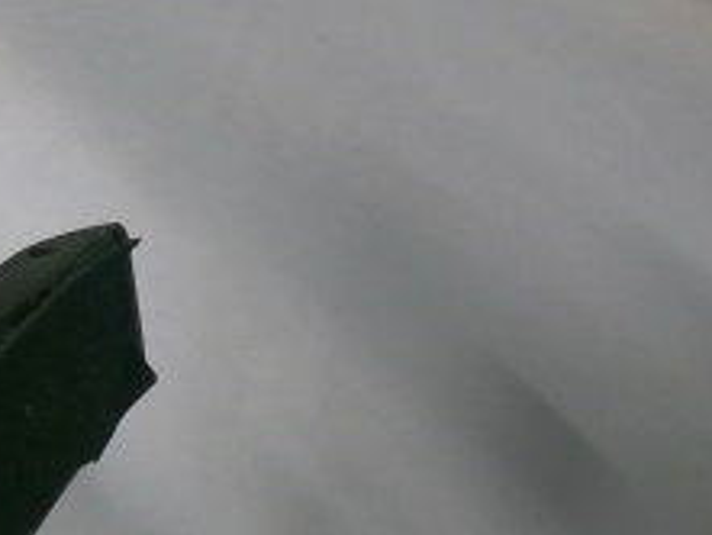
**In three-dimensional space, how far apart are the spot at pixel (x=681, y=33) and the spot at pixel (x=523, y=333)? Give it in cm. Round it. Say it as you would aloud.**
Ten centimetres

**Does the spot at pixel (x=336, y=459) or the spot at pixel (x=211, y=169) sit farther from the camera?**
The spot at pixel (x=211, y=169)

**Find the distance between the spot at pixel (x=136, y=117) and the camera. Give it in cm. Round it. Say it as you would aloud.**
Seventeen centimetres

